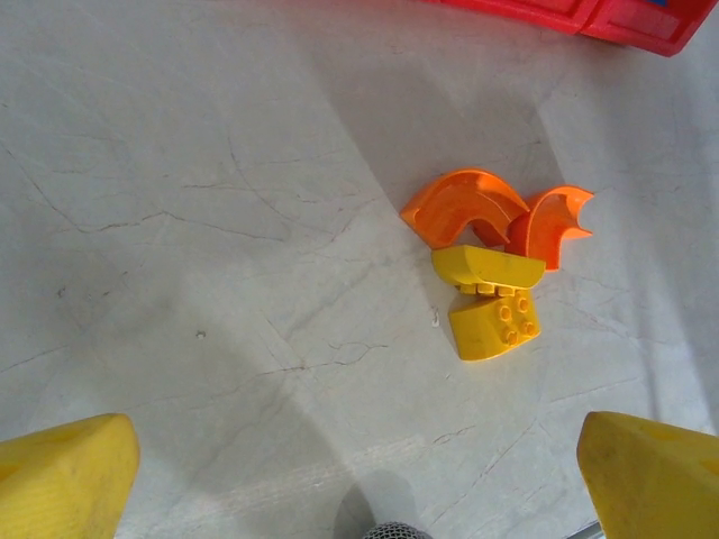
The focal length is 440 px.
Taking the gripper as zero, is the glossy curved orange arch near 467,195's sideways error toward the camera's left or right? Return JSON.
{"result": "right"}
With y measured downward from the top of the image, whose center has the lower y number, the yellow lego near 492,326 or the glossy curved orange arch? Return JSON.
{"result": "the glossy curved orange arch"}
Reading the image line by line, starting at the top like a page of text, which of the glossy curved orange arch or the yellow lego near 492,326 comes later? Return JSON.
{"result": "the yellow lego"}
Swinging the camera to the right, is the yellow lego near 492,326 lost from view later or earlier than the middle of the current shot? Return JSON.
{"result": "later"}
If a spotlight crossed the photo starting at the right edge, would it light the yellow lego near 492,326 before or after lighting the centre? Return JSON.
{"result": "before"}
